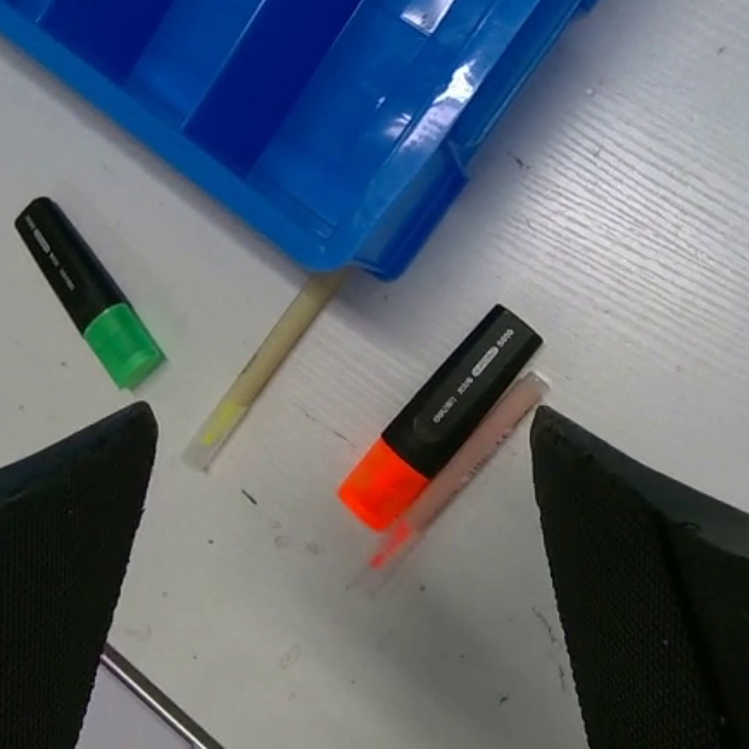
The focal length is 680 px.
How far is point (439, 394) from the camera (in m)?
0.272
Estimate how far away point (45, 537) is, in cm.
10.0
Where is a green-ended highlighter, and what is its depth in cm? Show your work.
Position in the image: (90, 295)
Endpoints: (63, 307), (109, 277)
Apparent span = √((109 − 63)² + (307 − 277)²) = 55 px
Actual span ≈ 2.7 cm
Depth = focal length × actual span ÷ apparent span = 680 × 2.7 ÷ 55 = 33.4 cm
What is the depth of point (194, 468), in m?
0.318
